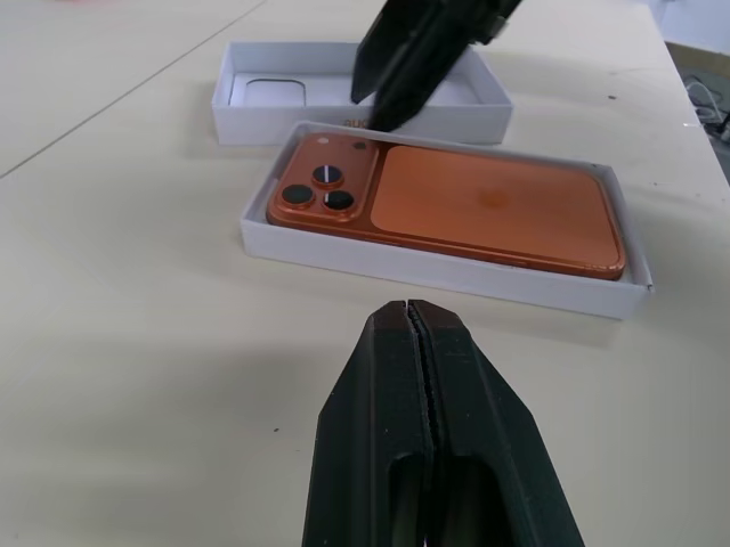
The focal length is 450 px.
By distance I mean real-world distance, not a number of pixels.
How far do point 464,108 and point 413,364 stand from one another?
0.238m

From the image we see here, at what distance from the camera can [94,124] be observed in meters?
0.273

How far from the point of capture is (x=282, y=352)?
6.71 inches

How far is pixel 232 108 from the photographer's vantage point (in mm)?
254

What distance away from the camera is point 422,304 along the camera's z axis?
0.292 feet

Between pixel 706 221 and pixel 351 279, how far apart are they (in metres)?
0.201

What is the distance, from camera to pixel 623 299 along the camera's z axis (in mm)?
187

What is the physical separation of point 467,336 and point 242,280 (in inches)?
5.46

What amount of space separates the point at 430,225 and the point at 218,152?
0.139 metres

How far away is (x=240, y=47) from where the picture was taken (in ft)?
1.029

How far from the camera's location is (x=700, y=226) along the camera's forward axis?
0.793 feet

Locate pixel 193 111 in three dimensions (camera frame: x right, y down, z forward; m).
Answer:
(-0.112, -0.107, 0.290)

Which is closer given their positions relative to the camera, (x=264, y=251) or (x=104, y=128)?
(x=264, y=251)

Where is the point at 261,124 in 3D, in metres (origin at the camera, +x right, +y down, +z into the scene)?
(-0.060, -0.088, 0.260)

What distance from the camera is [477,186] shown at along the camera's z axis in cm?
21.7

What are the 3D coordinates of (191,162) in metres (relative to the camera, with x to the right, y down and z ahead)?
(-0.098, -0.064, 0.250)

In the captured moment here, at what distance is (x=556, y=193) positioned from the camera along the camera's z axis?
0.718 feet

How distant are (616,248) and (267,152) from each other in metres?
0.189

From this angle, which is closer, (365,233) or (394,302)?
(394,302)

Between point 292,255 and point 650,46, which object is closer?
point 292,255

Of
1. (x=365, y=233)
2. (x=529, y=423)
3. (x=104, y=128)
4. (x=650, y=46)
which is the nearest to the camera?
(x=529, y=423)

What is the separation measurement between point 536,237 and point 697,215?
0.125 meters

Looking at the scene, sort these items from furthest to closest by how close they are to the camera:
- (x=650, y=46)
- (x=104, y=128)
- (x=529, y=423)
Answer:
(x=650, y=46)
(x=104, y=128)
(x=529, y=423)
